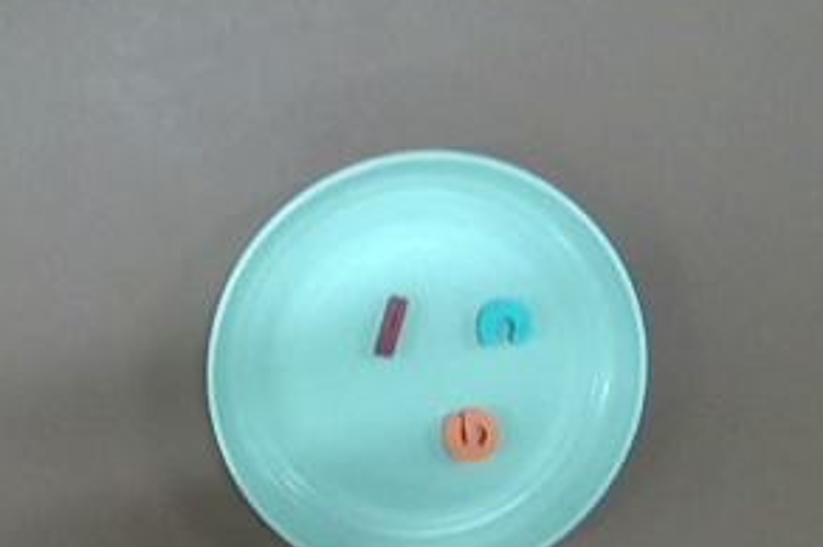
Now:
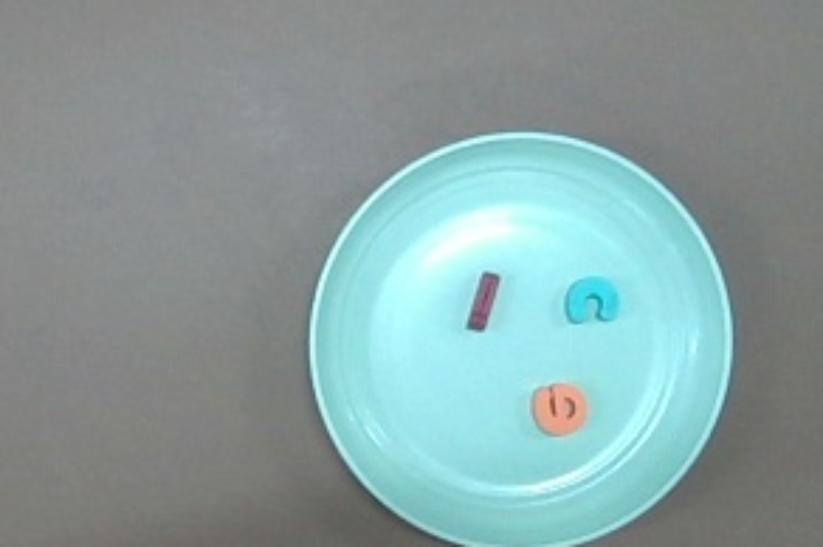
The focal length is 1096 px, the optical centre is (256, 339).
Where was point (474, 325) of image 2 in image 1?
[382, 351]
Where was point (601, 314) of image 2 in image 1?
[513, 336]
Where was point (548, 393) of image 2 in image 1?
[458, 419]
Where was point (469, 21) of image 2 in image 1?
[373, 22]
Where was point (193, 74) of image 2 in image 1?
[73, 84]
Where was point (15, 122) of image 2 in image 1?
out of view
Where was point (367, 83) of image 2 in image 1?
[264, 92]
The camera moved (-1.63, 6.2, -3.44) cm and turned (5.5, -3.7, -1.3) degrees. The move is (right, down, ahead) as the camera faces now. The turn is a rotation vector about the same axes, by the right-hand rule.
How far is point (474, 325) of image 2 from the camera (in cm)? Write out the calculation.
In image 1: (382, 351)
Lens distortion: small
Without the rotation = (382, 351) rotated by (-5.5, 3.7, 1.3) degrees = (454, 461)
Shift in y = 461 - 325 = 136 px
Pixels from centre = 461 - 339 = 122 px
Depth = (focal length · move down - pixels from centre · move ahead) / shift = (1096 · 6.2 - 122 · (-3.44)) / 136 = (6795.2 - (-419.68)) / 136 = 7214.88 / 136 = 53.1 cm
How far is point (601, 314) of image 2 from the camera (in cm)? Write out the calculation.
In image 1: (513, 336)
Lens distortion: small
Without the rotation = (513, 336) rotated by (-5.5, 3.7, 1.3) degrees = (589, 449)
Shift in y = 449 - 314 = 135 px
Pixels from centre = 449 - 339 = 110 px
Depth = (focal length · move down - pixels from centre · move ahead) / shift = (1096 · 6.2 - 110 · (-3.44)) / 135 = (6795.2 - (-378.4)) / 135 = 7173.6 / 135 = 53.1 cm
